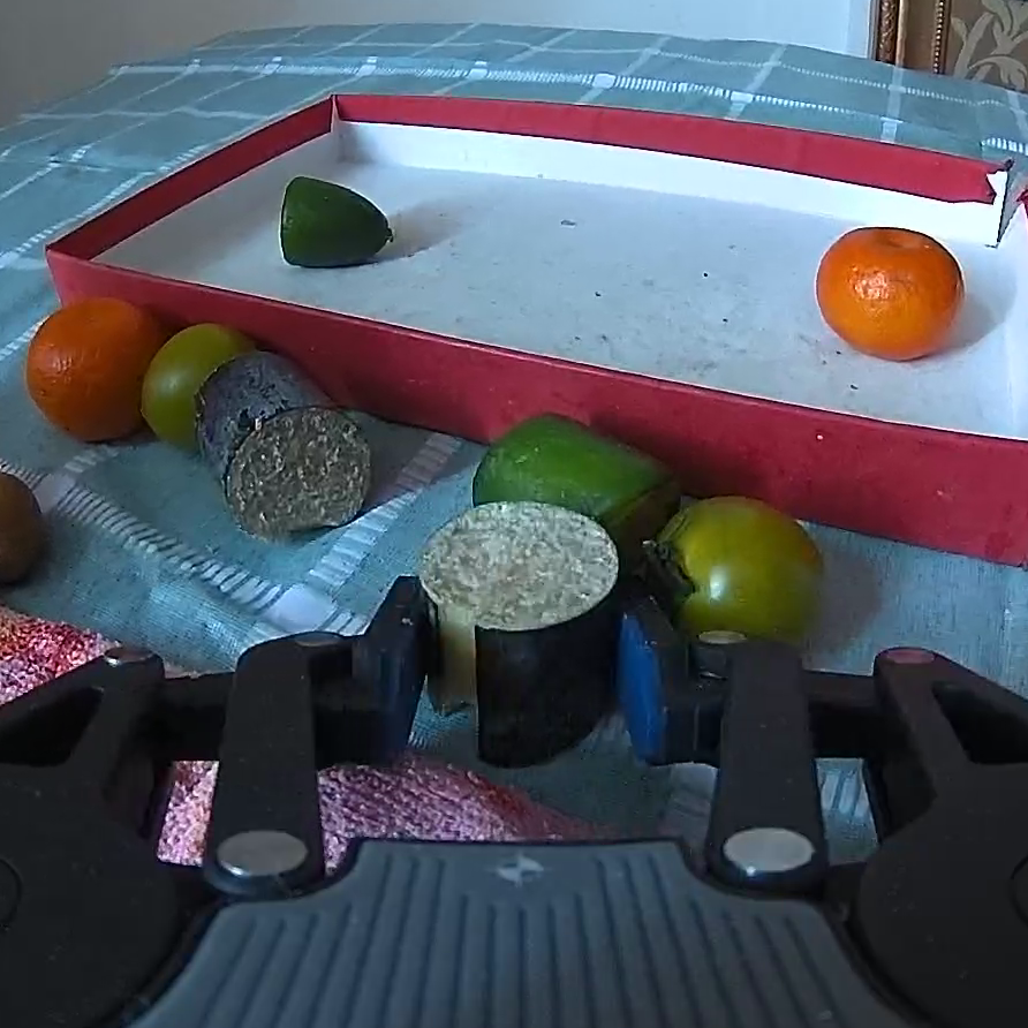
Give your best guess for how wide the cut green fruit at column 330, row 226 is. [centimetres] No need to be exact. 4 centimetres.
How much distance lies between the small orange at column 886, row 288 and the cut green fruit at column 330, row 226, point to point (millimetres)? 184 millimetres.
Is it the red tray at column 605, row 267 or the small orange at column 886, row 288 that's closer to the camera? The small orange.
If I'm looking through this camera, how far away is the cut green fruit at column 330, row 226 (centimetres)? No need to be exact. 29 centimetres.
